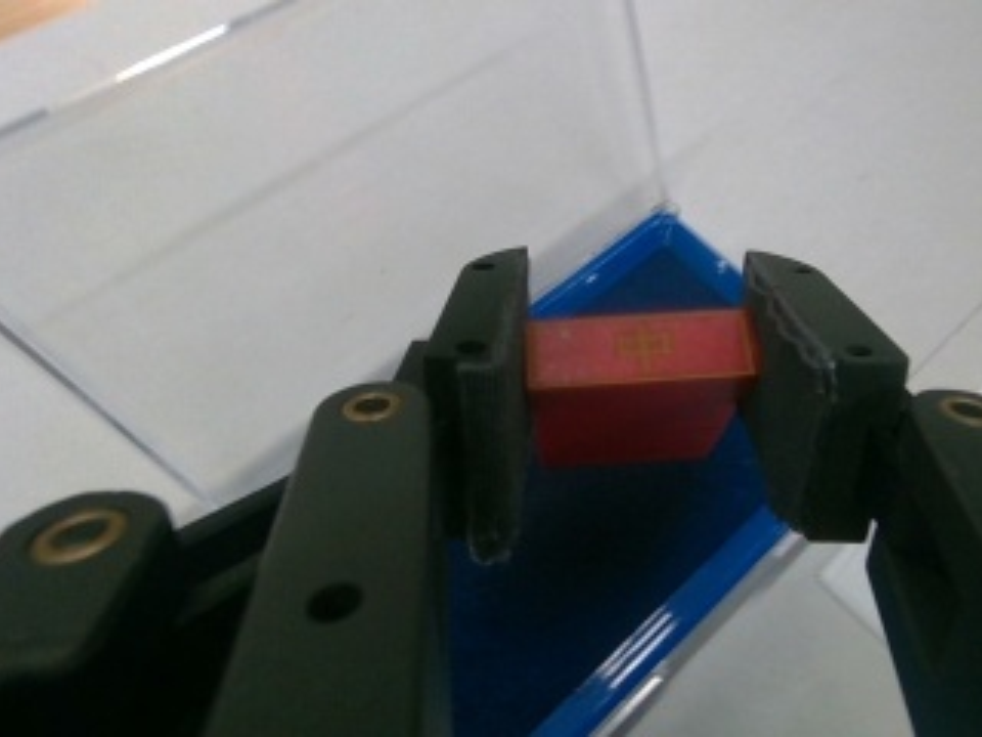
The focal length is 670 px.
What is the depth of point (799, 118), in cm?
22.6
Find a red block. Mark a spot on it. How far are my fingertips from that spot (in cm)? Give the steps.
Where the fingertips would meet: at (618, 339), depth: about 10.8 cm
Red block: at (624, 376), depth: about 9.3 cm
Forward = object depth - fingertip depth = 9.3 - 10.8 = -1.5 cm
Right of the fingertips: about 0.0 cm
Down from the fingertips: about 0.6 cm
Total distance = sqrt(forward^2 + right^2 + down^2) = sqrt((-1.5)^2 + 0.0^2 + 0.6^2) = 1.6 cm
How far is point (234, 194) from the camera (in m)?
0.21
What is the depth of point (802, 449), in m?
0.09
